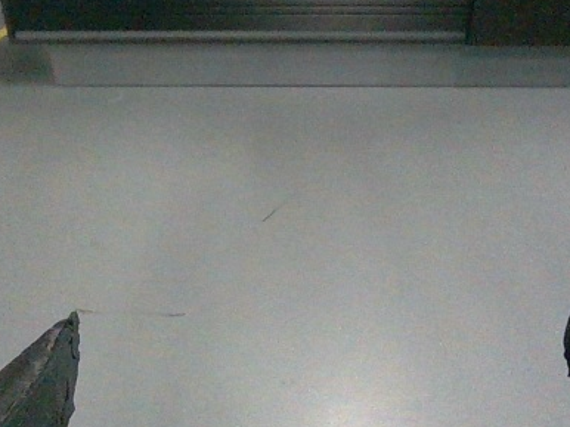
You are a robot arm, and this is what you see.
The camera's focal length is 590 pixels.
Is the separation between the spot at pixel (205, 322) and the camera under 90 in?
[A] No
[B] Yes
B
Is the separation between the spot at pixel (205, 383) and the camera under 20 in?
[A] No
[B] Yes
A
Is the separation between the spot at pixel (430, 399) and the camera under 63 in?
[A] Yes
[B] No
A
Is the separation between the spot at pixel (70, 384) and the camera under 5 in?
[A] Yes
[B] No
A
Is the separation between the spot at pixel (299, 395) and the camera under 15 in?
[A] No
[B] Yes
A
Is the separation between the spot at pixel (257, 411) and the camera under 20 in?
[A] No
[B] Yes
A
